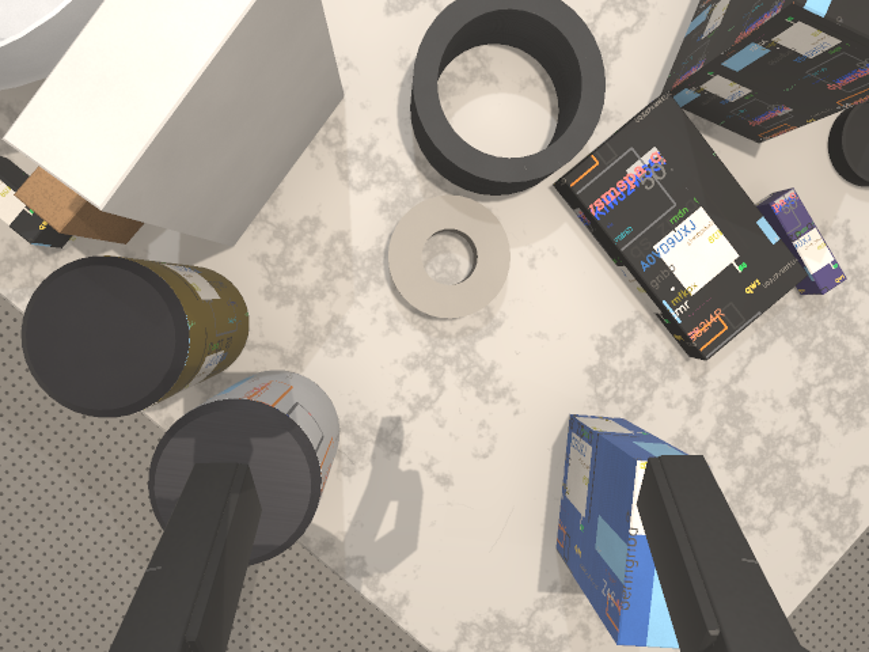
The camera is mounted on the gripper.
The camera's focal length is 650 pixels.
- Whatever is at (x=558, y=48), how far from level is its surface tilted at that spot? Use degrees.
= 90
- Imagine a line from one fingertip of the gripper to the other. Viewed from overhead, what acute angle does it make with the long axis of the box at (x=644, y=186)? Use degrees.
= 51
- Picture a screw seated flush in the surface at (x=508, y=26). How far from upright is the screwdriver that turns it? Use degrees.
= 90
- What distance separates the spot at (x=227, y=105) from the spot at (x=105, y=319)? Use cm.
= 10
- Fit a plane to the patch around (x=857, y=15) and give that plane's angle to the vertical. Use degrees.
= 90
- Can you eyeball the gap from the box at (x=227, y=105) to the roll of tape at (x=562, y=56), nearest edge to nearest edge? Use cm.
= 4
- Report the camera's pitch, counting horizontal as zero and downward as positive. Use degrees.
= 85
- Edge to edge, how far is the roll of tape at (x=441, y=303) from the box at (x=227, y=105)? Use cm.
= 7
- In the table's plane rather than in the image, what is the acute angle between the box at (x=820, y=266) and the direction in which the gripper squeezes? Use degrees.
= 58
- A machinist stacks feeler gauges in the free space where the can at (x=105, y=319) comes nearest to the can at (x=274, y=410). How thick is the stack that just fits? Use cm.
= 1
